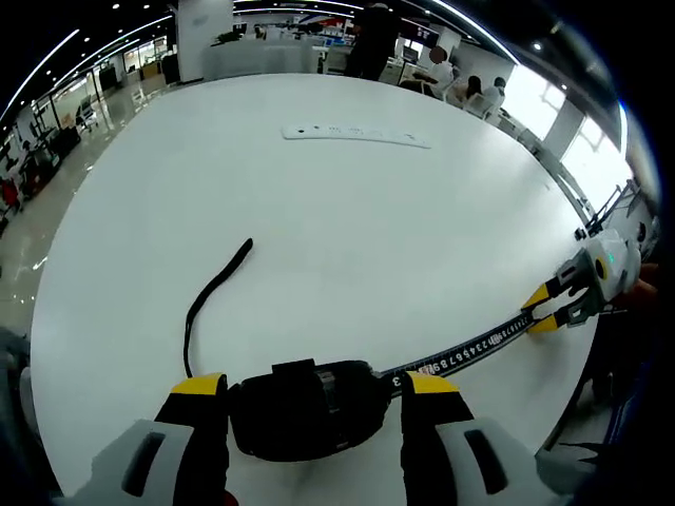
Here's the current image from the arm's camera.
Prompt: How far does point (469, 392) lie from the point of view of this shot?
Response: 16.5 cm.

Prompt: Tell me the distance from the viewpoint to point (403, 266).
Response: 22.6 cm.

Prompt: Who's farther from the camera here, point (378, 346) or point (421, 294)?
Response: Point (421, 294).

Prompt: Checking: how far is point (425, 225) from my camera right now?
Response: 26.3 cm.

Prompt: Along the viewing direction, how far away is point (243, 156)?
Response: 28.3 cm.

Prompt: How far away from the viewer does point (334, 334) sit?
Response: 18.2 cm.

